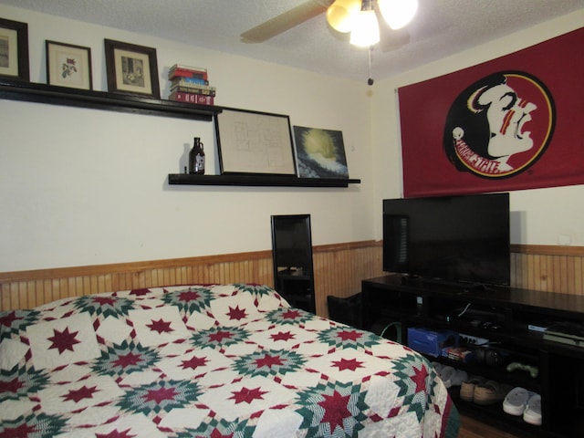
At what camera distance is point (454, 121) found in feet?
10.4

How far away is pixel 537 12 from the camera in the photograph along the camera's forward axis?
2.52 meters

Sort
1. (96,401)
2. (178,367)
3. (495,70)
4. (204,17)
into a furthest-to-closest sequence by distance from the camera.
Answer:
1. (495,70)
2. (204,17)
3. (178,367)
4. (96,401)

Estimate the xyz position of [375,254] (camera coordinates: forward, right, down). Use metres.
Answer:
(3.85, 0.79, 0.33)

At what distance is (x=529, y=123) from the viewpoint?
108 inches

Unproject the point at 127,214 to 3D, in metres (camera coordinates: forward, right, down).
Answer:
(2.52, -1.03, -0.03)

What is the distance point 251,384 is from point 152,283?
4.39 feet

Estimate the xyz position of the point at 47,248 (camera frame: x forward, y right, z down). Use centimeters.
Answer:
(227, -137, 17)

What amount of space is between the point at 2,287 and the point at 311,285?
194cm

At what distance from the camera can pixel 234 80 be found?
3008 mm

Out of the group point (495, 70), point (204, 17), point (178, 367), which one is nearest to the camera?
point (178, 367)

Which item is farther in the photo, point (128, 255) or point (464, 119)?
point (464, 119)

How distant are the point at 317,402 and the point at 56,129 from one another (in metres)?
2.06

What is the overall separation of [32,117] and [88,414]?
172 centimetres

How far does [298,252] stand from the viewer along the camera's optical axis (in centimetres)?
316

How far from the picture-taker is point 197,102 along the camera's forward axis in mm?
2686

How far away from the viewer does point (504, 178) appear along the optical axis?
290 centimetres

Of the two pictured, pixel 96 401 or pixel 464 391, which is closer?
pixel 96 401

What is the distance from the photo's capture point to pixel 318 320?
2299mm

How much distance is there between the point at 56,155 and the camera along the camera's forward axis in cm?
231

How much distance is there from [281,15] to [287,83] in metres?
1.48

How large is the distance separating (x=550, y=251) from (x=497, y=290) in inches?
16.7

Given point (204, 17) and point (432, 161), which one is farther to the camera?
point (432, 161)
